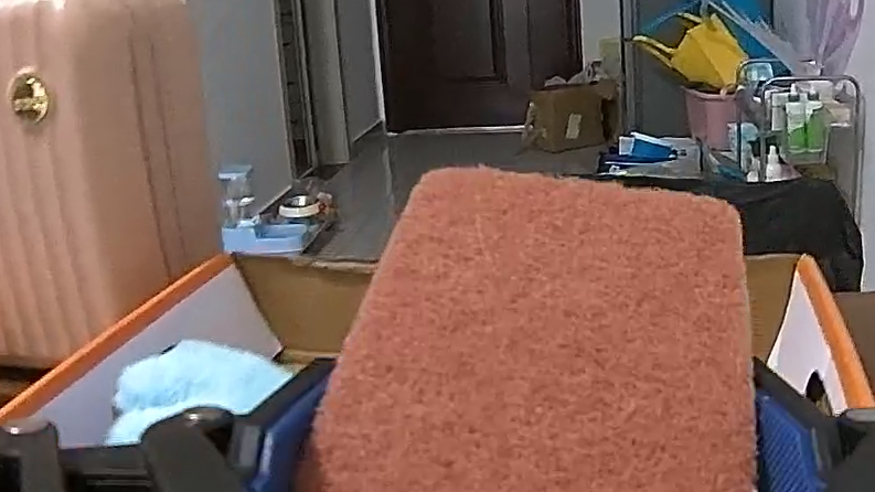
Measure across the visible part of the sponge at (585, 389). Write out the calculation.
Physical size: about 6.3 cm
Endpoints: (332, 374), (754, 400)
Size in the image = sqrt((754 - 332)^2 + (400 - 374)^2) = 423 px
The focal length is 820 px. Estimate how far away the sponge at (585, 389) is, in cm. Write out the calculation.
Depth = focal length * physical size / size in the image = 820 * 6.3 / 423 = 12.2 cm
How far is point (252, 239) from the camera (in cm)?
274.7
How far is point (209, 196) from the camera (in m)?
0.521
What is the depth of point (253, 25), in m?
3.117
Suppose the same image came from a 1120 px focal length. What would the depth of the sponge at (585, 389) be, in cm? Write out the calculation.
Depth = focal length * physical size / size in the image = 1120 * 6.3 / 423 = 16.7 cm
